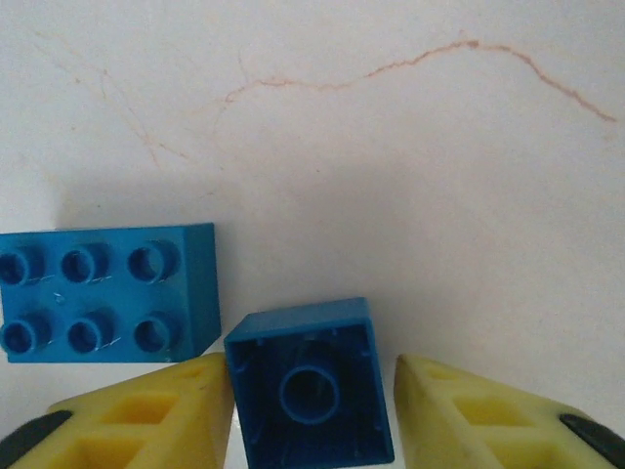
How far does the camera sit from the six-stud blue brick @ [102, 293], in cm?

About 8.8 centimeters.

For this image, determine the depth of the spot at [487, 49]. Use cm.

About 9.3 centimeters.

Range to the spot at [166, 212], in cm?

About 10.5 centimeters.

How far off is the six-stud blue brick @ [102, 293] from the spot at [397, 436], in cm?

About 8.4 centimeters.

